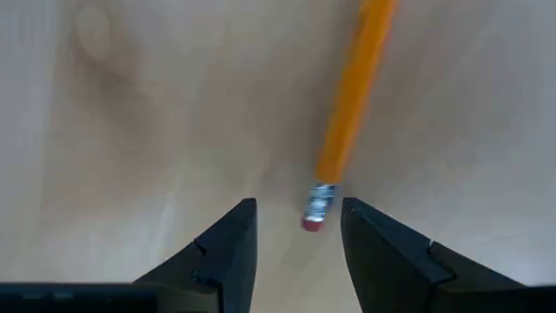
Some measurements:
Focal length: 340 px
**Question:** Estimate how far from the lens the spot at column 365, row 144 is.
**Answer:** Approx. 0.099 m

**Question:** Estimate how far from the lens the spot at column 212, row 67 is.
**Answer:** Approx. 0.093 m

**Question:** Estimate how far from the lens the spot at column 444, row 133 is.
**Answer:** Approx. 0.096 m

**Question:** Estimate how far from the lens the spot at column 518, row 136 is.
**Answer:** Approx. 0.094 m

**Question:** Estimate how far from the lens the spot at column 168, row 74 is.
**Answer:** Approx. 0.095 m

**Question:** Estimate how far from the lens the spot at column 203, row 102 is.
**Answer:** Approx. 0.098 m

